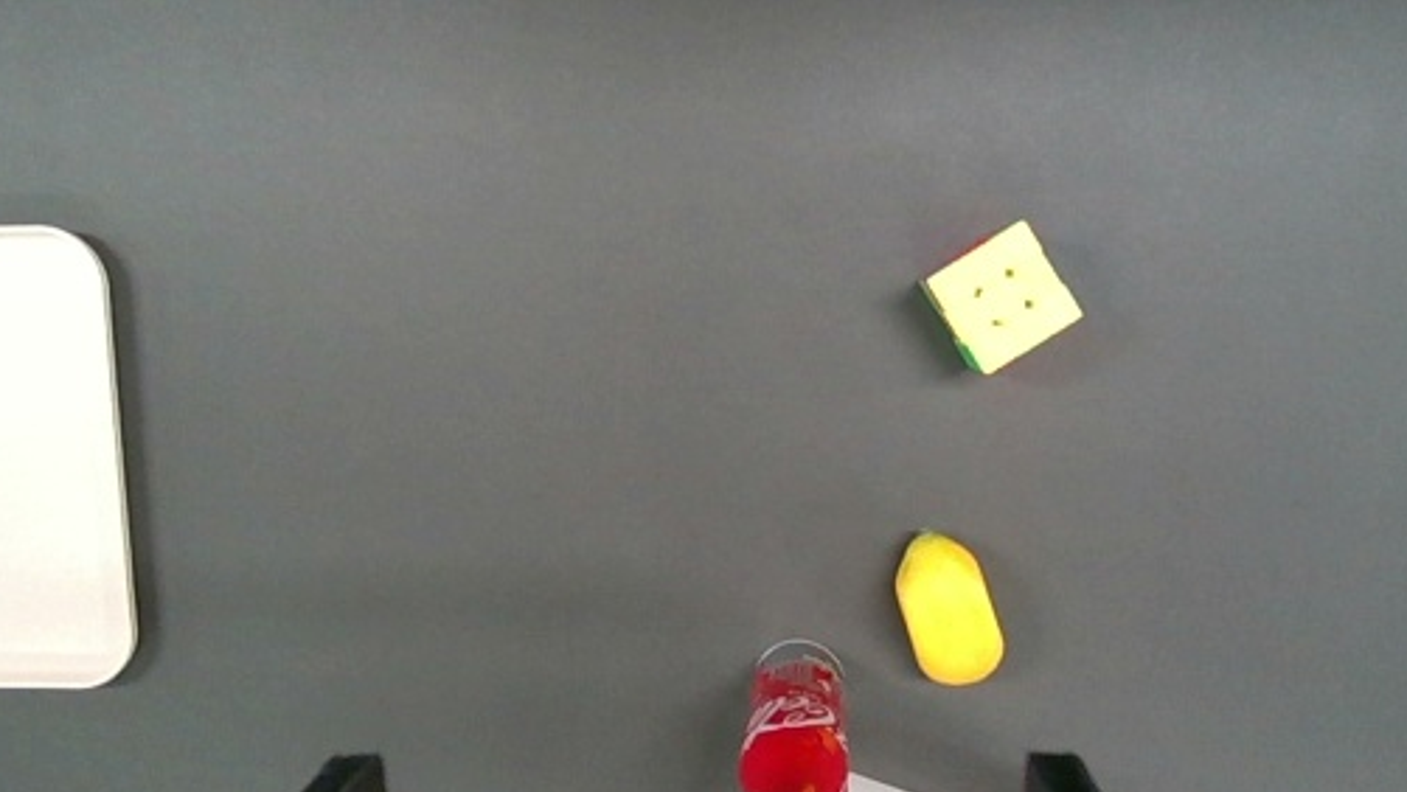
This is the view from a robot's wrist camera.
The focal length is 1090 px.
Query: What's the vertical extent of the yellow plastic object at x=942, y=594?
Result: 4.9 cm.
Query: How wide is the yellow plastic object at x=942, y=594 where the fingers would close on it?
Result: 4.4 cm.
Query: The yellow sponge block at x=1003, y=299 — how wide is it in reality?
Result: 5.7 cm.
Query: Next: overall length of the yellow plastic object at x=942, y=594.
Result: 8.2 cm.
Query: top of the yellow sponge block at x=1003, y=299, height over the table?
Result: 5.8 cm.
